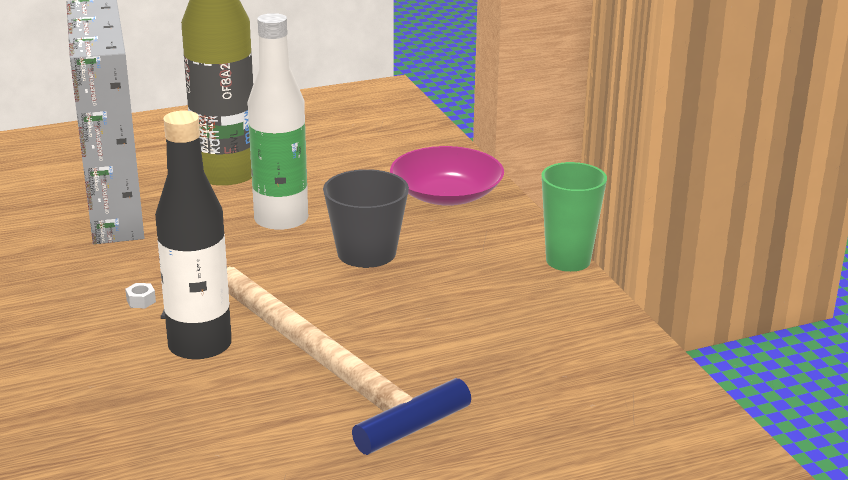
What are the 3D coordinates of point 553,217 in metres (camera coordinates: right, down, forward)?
(0.132, -0.023, 1.378)

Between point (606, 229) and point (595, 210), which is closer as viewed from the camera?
point (595, 210)

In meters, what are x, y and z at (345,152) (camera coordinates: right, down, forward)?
(-0.096, -0.107, 1.654)

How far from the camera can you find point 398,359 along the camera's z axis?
49.65 inches

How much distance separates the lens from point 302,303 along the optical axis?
1346 millimetres

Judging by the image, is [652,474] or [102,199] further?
[102,199]

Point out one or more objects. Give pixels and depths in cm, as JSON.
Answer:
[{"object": "bowl", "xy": [448, 174], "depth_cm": 159.2}, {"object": "cup", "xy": [370, 225], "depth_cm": 137.5}]

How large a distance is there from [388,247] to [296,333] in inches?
7.18

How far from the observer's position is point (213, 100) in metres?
1.521

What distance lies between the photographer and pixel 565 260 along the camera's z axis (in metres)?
1.399

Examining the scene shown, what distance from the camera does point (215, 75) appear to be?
150.6 centimetres

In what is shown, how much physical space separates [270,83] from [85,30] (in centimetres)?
20.1

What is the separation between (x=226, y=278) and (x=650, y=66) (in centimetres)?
132.8

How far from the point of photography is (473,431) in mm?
1166

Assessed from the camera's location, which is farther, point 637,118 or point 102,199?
point 637,118

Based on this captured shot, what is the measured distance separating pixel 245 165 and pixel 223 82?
0.110 m

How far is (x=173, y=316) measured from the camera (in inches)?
48.88

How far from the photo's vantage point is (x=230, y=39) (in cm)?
149.2
